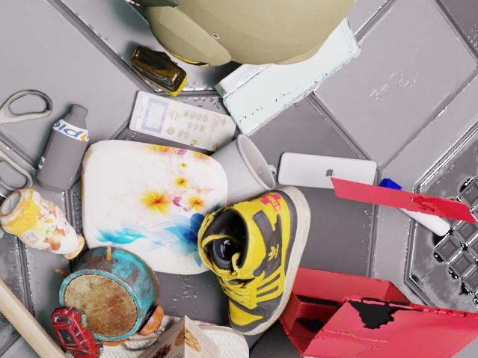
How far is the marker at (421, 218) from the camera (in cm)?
102.8
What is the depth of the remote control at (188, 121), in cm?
89.5
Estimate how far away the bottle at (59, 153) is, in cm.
85.0
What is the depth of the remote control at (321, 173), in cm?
97.6
